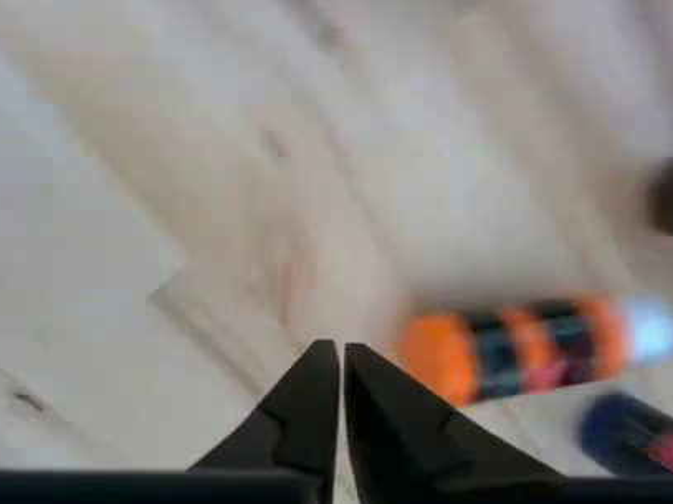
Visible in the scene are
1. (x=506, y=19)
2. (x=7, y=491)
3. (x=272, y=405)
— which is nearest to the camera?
(x=7, y=491)

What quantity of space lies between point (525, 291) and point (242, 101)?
134 millimetres

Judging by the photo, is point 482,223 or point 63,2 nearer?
point 63,2

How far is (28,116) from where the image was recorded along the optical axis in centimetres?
15.6

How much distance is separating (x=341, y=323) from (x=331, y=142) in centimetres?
6.5

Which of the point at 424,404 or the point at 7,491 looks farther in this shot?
the point at 424,404

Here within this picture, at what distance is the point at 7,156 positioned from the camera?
0.510 feet

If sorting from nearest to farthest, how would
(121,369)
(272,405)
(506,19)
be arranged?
(272,405), (121,369), (506,19)

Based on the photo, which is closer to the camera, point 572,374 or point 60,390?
point 60,390

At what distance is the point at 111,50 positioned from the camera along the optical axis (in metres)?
0.160

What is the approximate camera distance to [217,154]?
17.5 centimetres

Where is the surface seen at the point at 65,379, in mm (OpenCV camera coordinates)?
(-92, 43, 172)

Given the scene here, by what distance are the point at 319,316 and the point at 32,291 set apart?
0.321 ft

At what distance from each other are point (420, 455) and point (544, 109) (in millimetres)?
181

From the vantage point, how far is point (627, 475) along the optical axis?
220 mm

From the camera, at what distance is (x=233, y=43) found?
171mm

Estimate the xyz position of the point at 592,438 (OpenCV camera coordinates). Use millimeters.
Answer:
(110, 81, 237)

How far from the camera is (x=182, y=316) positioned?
0.181 m

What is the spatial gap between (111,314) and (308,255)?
70mm

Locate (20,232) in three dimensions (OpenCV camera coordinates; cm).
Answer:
(-9.9, -0.6, 16.0)

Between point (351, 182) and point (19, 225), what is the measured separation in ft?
0.361

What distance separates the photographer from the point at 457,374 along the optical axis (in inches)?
7.53

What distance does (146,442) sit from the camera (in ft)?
0.607
